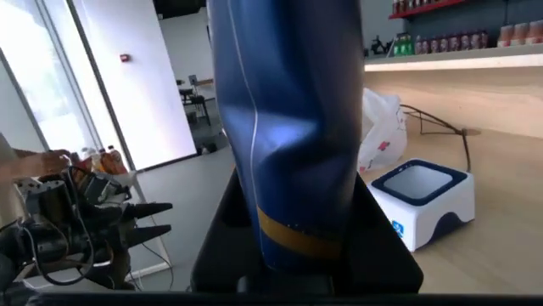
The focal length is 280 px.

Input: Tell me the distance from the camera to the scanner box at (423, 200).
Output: 35.9cm.
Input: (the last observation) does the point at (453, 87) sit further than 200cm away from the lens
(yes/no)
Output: No.
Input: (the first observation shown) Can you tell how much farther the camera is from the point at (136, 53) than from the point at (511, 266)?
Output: 295.8cm.
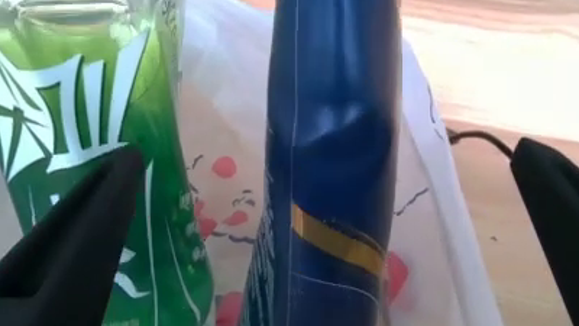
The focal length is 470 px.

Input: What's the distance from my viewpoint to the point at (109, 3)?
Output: 13.0cm.
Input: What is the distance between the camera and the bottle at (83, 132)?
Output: 14.7cm.
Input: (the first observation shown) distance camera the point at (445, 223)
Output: 37.5cm.
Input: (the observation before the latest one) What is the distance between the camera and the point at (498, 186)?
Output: 46.7cm.
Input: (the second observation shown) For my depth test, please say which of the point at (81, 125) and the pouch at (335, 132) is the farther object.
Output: The point at (81, 125).
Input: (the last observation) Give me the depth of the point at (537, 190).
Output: 11.1cm.
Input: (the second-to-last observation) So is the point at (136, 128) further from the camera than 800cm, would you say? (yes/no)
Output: No.
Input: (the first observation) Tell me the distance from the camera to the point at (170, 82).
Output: 344.5cm.
